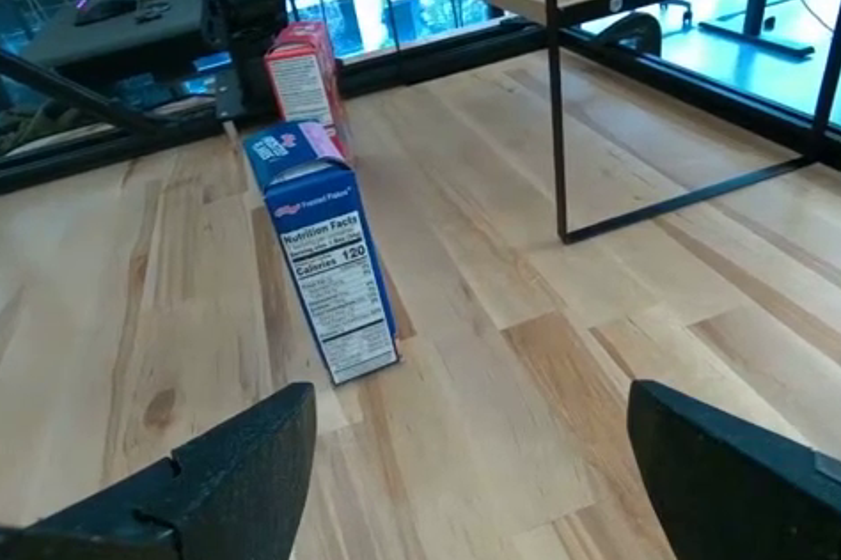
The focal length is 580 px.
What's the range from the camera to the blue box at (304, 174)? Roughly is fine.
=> 25 cm
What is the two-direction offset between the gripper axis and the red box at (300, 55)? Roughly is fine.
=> 11 cm to the left and 8 cm up
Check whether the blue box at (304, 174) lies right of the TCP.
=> no
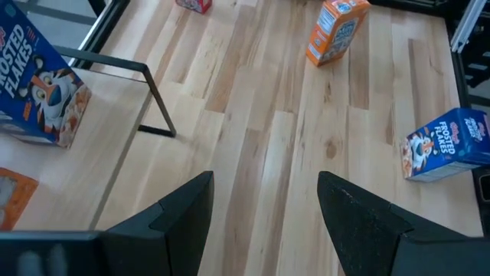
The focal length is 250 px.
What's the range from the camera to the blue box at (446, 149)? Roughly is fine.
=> 34 cm
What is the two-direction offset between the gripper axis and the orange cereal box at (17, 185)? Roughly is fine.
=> 21 cm to the left and 6 cm down
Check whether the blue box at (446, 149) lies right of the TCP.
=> yes
